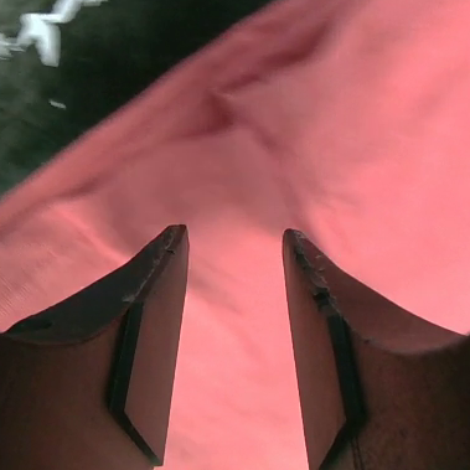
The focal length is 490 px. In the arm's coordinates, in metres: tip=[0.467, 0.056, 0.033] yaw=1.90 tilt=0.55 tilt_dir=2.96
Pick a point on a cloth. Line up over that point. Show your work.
Cloth: pixel (422, 112)
Spot straight below the gripper: (220, 219)
Error right in the picture: about 0.071 m
Error up in the picture: about 0.035 m
Picture right, in the arm's axes = (cos(yaw), sin(yaw)) = (cos(1.90), sin(1.90)) = (-0.323, 0.946)
Picture up, in the arm's axes = (-sin(yaw), cos(yaw)) = (-0.946, -0.323)
Move = error right * picture right + error up * picture up = 0.071 * (-0.323, 0.946) + 0.035 * (-0.946, -0.323) = (-0.056, 0.056) m
Goal = tip + move = (0.467, 0.056) + (-0.056, 0.056) = (0.411, 0.112) m
Distance to move = sqrt((-0.056)^2 + 0.056^2) = 0.079 m
Lined up before moving (within 0.02 m)? 0.079 >= 0.02, so no
